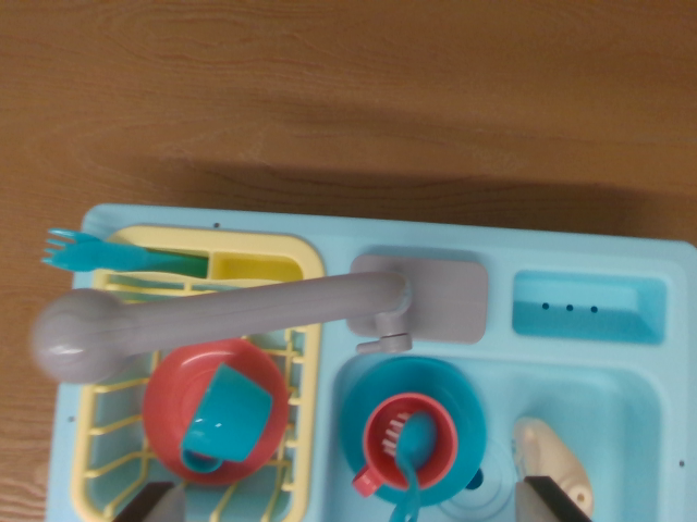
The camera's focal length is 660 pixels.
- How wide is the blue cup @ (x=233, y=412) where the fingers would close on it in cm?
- The span of the blue cup @ (x=233, y=412) from edge to edge is 4.2 centimeters.
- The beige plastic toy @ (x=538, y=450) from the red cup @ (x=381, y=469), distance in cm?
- Between the beige plastic toy @ (x=538, y=450) and the red cup @ (x=381, y=469), the distance is 9.7 centimeters.
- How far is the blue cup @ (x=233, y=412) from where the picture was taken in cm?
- The z-distance from the camera to the blue cup @ (x=233, y=412) is 40.6 centimeters.
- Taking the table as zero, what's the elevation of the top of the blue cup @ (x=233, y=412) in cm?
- The top of the blue cup @ (x=233, y=412) is 10.6 centimeters above the table.
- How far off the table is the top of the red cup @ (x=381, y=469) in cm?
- Measured up from the table, the highest point of the red cup @ (x=381, y=469) is at 8.5 centimeters.
